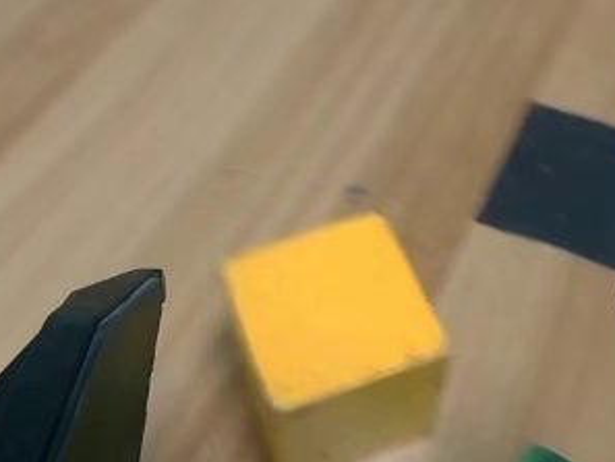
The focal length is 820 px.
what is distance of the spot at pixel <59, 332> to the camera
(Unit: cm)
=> That's 9.5 cm.
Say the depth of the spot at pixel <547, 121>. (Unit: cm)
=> The spot at pixel <547, 121> sits about 25.9 cm away.
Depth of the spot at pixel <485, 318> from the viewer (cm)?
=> The depth is 21.4 cm.
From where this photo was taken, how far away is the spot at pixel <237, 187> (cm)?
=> Approximately 24.7 cm.
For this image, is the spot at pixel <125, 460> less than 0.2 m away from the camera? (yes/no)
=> Yes.
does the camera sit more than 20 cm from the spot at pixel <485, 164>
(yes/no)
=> Yes.
